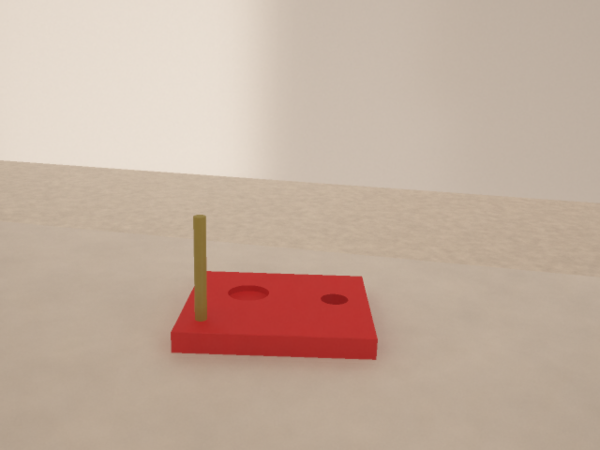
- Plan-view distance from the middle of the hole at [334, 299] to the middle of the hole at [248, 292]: 61 millimeters
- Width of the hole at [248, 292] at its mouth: 29 millimeters
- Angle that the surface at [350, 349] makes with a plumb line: 0°
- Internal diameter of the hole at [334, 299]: 19 millimeters
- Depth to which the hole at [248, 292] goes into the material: 4 millimeters
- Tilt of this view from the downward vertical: 75°
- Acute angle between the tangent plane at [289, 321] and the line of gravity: 90°
